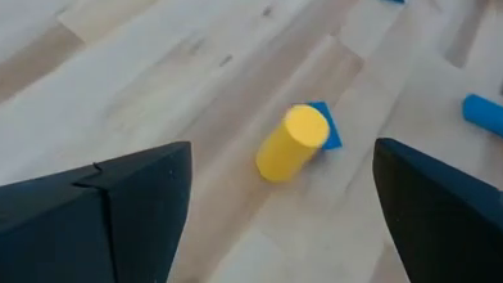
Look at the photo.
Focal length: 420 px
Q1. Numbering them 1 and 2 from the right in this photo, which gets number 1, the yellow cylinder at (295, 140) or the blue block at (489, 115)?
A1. the blue block

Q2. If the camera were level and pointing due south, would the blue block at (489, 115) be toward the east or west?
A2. west

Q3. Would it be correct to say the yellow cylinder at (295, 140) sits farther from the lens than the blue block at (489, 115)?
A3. no

